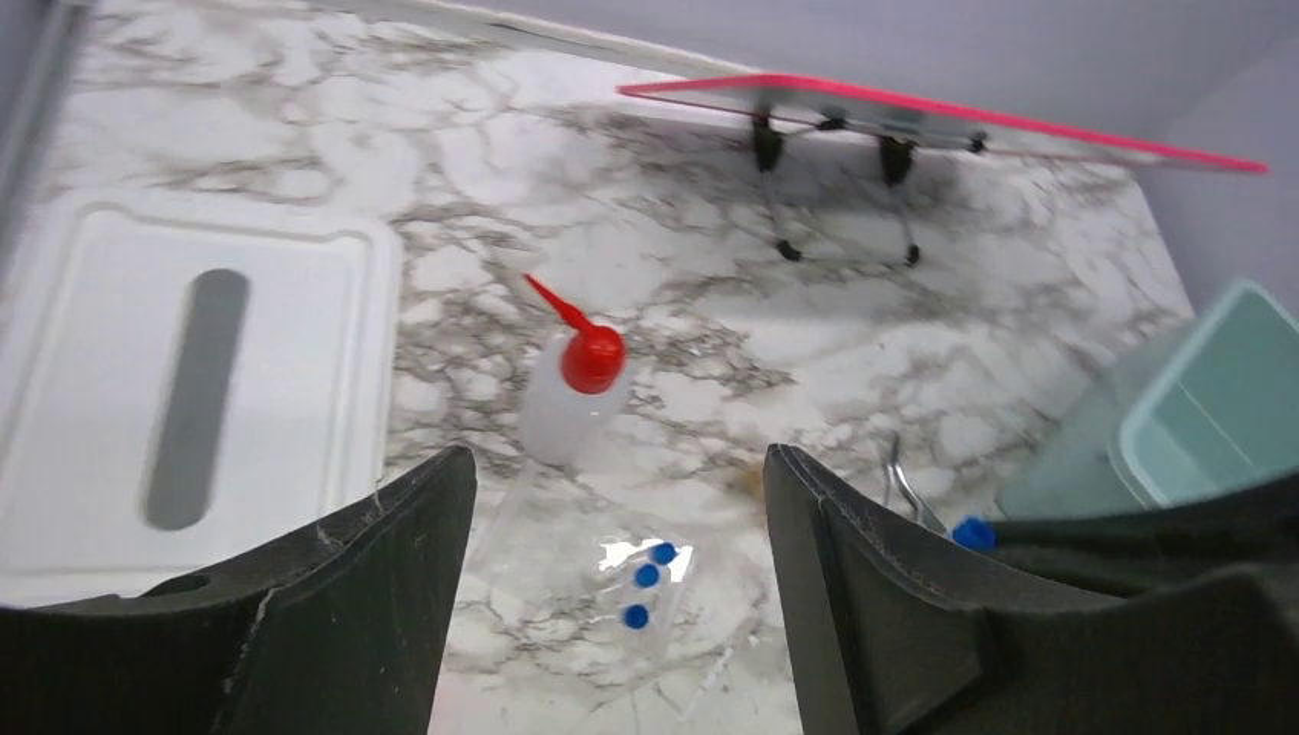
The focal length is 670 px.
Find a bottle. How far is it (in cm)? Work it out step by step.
Pixel: (576, 401)
Opposite edges: (531, 370), (629, 375)
Size in the image = √((629 - 531)² + (375 - 370)²) = 98 px
Real size ≈ 5.7 cm
Depth = focal length · real size / size in the image = 670 · 5.7 / 98 = 39.0 cm
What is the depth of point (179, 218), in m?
0.438
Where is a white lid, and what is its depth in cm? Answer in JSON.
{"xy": [199, 382], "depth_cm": 40.4}
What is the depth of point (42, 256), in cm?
40.6
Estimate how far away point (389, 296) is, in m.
0.468
